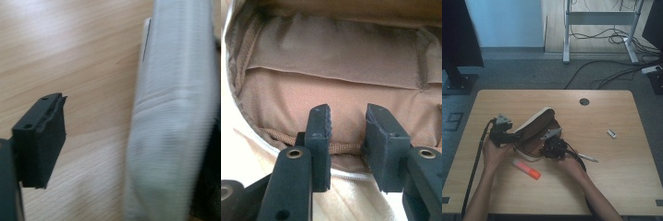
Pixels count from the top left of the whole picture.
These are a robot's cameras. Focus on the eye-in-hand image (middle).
Q: Give the depth of the point at (x=262, y=101) relative to the camera.
A: 10 centimetres
Q: At what distance from the camera does the point at (x=226, y=139) appear?
A: 12 centimetres
Q: How far does the point at (x=411, y=79) lie from the point of view of this shot?
A: 11 centimetres
Q: How far is the point at (x=400, y=19) from where the picture was taken?
A: 13 centimetres
Q: For this image, determine the depth of the point at (x=378, y=89).
A: 11 centimetres
Q: In this picture, how far from the camera is the point at (x=424, y=66)?
A: 11 centimetres
Q: Quick one: depth of the point at (x=361, y=195)?
A: 10 centimetres
